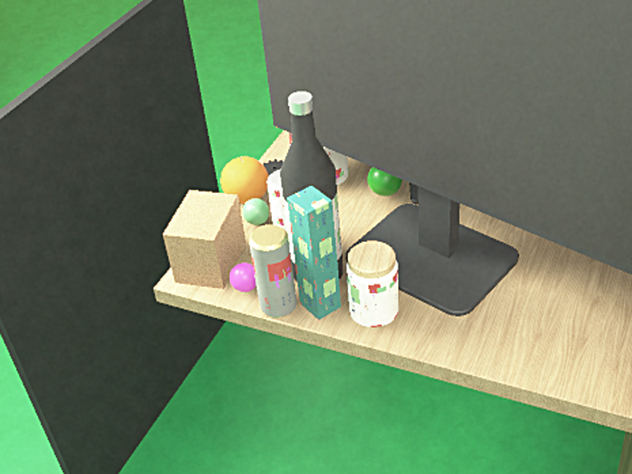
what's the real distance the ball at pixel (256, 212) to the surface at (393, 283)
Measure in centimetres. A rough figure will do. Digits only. 30
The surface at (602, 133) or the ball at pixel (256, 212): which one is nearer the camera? surface at (602, 133)
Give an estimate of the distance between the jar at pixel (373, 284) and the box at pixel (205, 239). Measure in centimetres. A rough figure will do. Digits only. 25
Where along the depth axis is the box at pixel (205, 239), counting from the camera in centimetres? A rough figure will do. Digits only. 120
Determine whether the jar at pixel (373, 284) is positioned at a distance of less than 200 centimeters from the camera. Yep.
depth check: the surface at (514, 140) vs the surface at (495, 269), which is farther surface at (495, 269)
